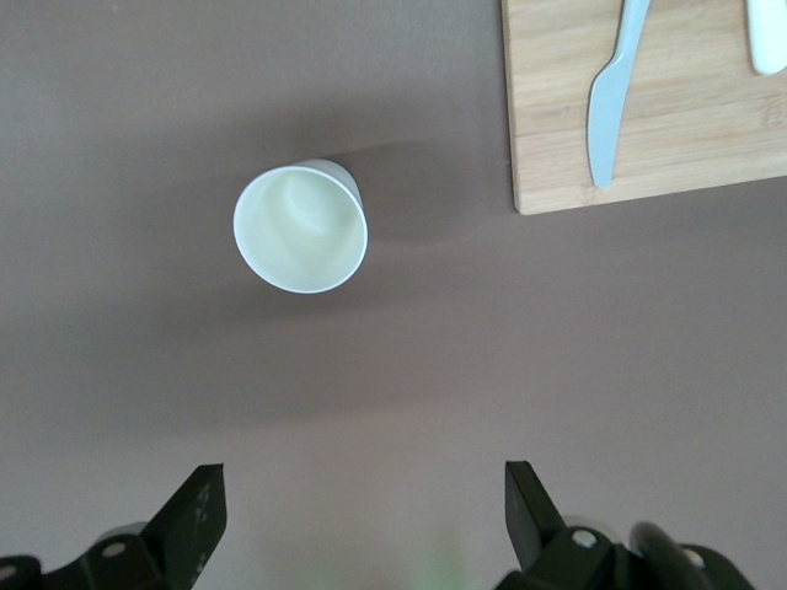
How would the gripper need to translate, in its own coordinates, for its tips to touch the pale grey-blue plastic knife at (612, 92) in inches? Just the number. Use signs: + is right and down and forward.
(6.0, -6.8, 6.2)

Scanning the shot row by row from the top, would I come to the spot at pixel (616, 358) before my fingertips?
yes

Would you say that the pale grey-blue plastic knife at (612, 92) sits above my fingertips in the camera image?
yes

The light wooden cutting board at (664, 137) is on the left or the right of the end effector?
right

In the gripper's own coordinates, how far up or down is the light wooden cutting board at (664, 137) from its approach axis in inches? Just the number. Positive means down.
-5.8

